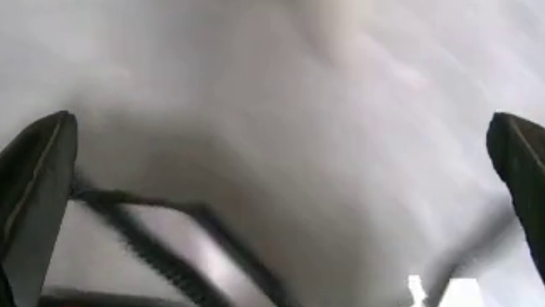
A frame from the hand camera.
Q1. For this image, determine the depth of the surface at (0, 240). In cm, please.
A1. 9.2 cm

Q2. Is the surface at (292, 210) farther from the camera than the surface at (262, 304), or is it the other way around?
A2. The surface at (292, 210)

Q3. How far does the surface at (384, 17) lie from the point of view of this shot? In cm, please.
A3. 74.2 cm

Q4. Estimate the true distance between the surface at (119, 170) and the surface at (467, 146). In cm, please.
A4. 47.7 cm

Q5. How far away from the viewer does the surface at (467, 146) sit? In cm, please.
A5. 72.0 cm

